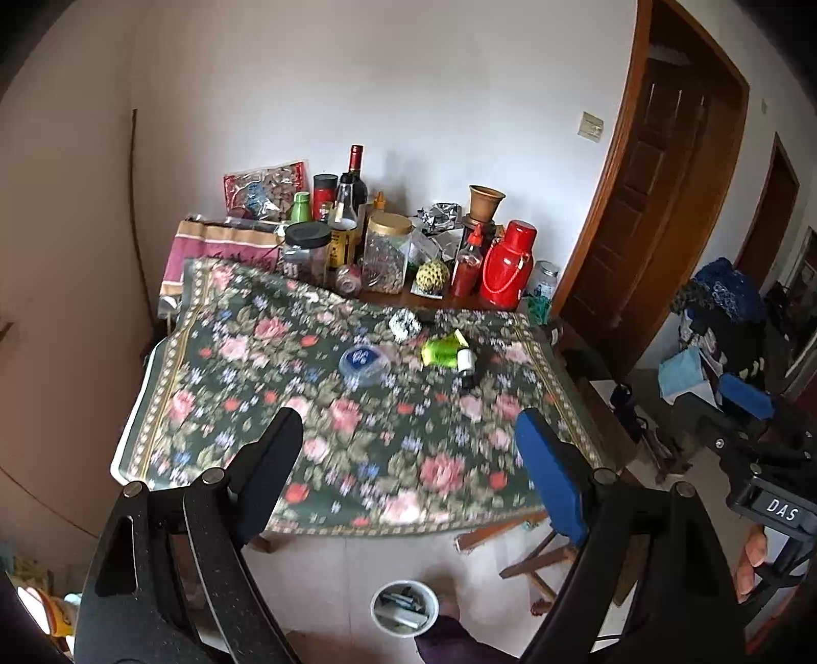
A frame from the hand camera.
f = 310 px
The floral cloth at [265, 409] is staying where it is; to get the red thermos at [507, 266] there, must it go farther from the camera or closer to it? Return JSON. Answer: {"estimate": "closer"}
Moving the red thermos at [507, 266] horizontally to reach the round blue-lidded container at [364, 364]: right or left? Return JSON. Answer: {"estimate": "left"}
Moving the floral cloth at [265, 409] horizontally to reach the crumpled black-and-white wad at [405, 326]: right or left? Return JSON. Answer: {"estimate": "right"}
Which direction, right or left, would a robot push the floral cloth at [265, 409] to get it to the green tube at [445, 351]? Return JSON. Answer: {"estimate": "right"}
Should the red thermos at [507, 266] go down or up in the frame in order to reach the floral cloth at [265, 409]? Return JSON. Answer: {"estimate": "down"}
Hey, can you tell me if the round blue-lidded container at [364, 364] is wider than 4.3 centimetres? Return JSON. Answer: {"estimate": true}
